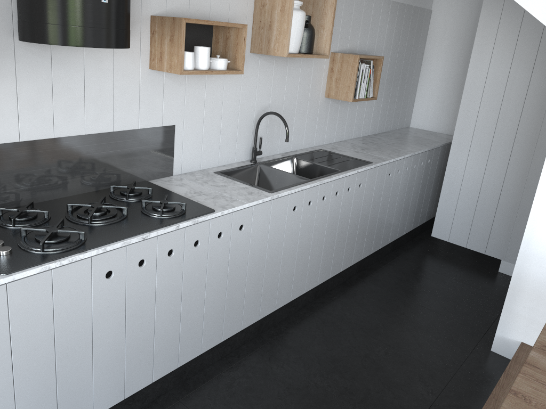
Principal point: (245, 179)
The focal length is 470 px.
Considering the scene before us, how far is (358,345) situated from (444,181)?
192 cm

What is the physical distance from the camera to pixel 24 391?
1.70 metres

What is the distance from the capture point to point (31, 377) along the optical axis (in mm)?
1701

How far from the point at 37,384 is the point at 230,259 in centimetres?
101

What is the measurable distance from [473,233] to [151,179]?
2846mm

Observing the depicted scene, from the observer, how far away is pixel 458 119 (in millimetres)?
3916

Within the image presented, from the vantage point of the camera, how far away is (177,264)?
2.11 meters

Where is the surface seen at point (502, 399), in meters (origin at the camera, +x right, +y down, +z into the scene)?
(1.23, 1.06, 2.26)

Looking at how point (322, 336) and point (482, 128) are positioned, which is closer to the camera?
point (322, 336)

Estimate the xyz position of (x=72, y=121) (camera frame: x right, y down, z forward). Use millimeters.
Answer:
(-799, -269, 2174)

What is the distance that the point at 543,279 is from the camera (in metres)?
2.60

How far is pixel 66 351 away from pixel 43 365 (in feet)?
0.29

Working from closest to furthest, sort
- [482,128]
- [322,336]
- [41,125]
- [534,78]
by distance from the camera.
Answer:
[41,125]
[322,336]
[534,78]
[482,128]

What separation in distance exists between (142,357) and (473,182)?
307cm

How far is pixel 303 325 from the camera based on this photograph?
295 cm

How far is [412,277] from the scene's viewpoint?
12.1 feet

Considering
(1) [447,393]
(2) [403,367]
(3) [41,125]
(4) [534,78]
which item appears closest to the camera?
(3) [41,125]

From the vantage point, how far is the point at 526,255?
264 centimetres

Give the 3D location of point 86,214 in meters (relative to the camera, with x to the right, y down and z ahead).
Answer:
(-0.69, 0.15, 2.03)

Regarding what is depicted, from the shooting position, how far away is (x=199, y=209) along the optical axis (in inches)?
88.0

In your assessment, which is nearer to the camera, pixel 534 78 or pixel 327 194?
pixel 327 194

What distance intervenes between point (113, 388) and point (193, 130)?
55.7 inches

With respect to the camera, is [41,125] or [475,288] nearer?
[41,125]
